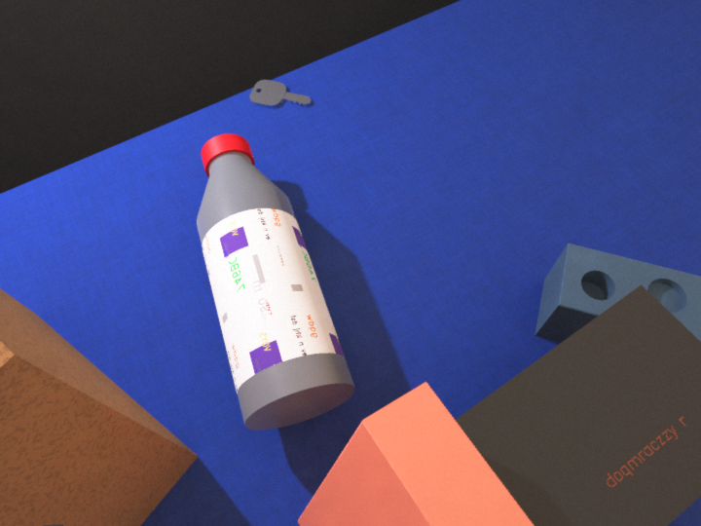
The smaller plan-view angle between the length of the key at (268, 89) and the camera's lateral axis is 17 deg.
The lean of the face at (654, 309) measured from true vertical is 90 deg.
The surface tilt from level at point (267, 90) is 0 deg.
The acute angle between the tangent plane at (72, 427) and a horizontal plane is 90 deg.
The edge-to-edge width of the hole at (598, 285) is 16 millimetres.
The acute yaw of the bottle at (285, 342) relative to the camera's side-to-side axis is 71 deg.
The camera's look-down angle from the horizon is 62 deg.
